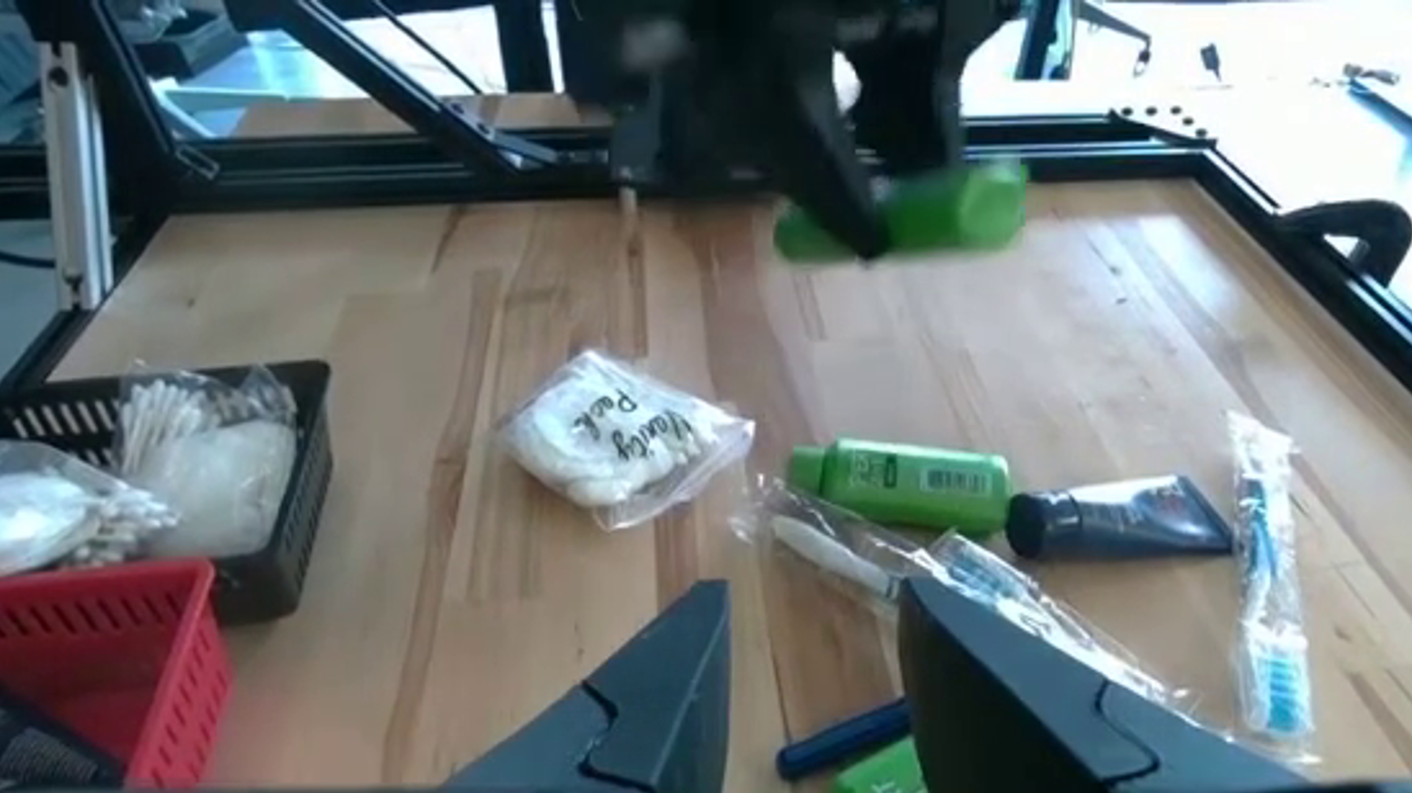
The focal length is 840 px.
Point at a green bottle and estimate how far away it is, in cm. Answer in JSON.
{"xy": [923, 487], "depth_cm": 35.7}
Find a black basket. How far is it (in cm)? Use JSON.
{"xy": [57, 413], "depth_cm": 34.7}
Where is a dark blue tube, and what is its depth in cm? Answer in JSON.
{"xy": [867, 732], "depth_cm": 29.1}
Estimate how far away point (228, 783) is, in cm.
28.0
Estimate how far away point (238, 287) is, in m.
0.488
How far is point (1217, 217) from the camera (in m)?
0.570
